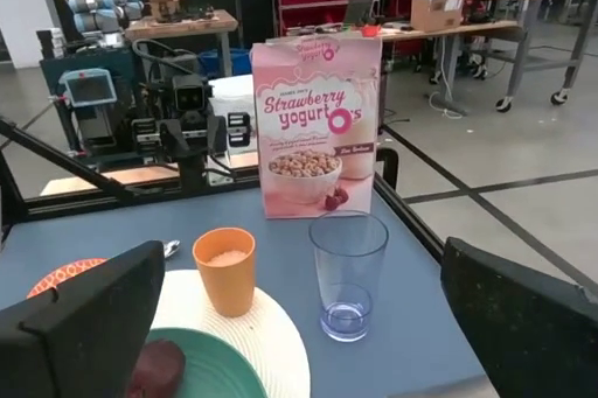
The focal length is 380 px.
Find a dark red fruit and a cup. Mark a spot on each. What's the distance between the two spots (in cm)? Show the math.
Dark red fruit: at (333, 201), depth ≈ 68.0 cm
Cup: at (223, 250), depth ≈ 51.6 cm
Gap across the image ≈ 18.8 cm
Depth gap = 68.0 − 51.6 = 16.4 cm
Total distance = √(gap across the image² + depth gap²) = √(18.8² + 16.4²) = 24.9 cm
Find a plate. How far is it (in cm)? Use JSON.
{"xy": [221, 376], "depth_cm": 41.9}
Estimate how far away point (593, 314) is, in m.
0.063
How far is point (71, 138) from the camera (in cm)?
297.9
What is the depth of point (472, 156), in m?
2.661
